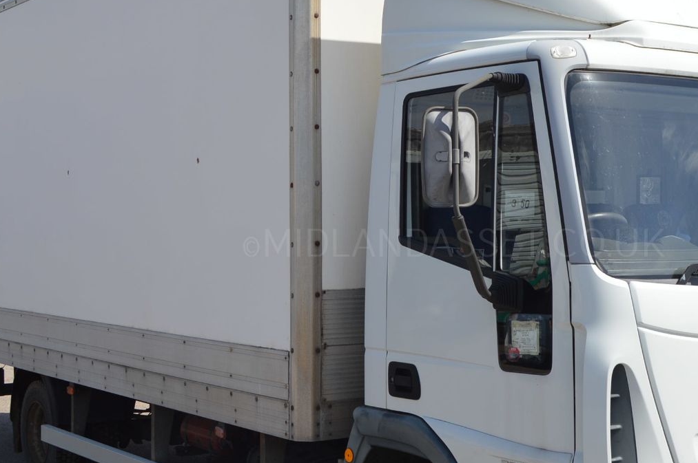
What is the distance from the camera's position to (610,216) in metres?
4.06

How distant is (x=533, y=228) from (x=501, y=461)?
0.93 metres

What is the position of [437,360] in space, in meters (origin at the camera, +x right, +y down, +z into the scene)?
(0.38, 0.55, 4.59)

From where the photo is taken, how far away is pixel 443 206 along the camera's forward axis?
13.8ft

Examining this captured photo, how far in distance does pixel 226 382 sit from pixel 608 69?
2661 mm

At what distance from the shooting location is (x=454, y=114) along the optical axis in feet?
13.3

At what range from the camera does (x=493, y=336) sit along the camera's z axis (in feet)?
14.1

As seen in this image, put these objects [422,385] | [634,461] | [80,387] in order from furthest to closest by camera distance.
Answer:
1. [80,387]
2. [422,385]
3. [634,461]

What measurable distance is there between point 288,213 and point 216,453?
1.84 meters

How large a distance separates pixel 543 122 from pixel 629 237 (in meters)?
0.55

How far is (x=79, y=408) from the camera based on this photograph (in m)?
7.91

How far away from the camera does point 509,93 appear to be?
14.0 feet

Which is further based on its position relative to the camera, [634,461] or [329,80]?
[329,80]

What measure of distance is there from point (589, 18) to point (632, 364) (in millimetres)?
1482

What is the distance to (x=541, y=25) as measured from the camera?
4556 mm

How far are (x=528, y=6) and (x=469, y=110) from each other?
69 cm

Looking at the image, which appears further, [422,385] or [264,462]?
[264,462]

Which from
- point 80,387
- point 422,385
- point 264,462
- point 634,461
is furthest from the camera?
point 80,387

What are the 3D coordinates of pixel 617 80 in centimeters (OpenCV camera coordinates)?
(105, -60, 422)

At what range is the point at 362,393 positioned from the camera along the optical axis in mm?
5265

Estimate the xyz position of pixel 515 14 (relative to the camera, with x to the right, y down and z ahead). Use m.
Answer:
(0.71, -0.93, 4.65)

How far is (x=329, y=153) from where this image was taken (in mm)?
5227
